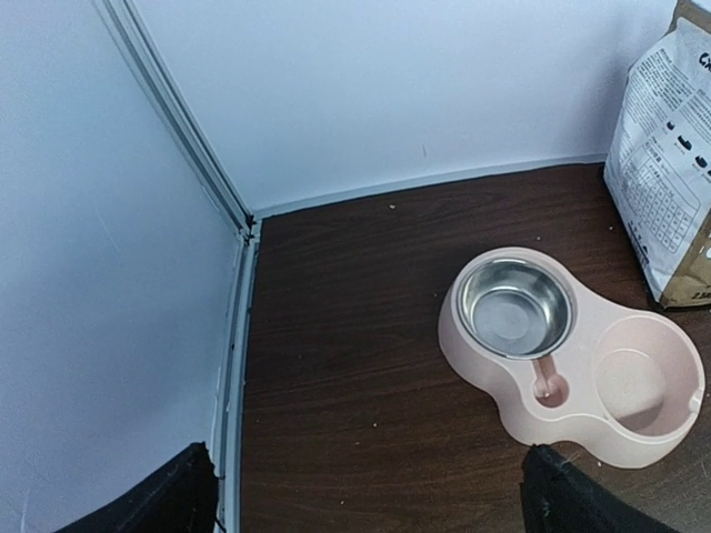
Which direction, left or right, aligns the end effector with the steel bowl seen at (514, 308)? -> right
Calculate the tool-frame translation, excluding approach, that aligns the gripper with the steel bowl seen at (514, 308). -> right: 15.9 cm, down: 10.2 cm
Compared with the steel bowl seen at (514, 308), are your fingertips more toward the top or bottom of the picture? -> bottom
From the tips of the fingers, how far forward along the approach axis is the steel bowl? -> about 27.5 cm
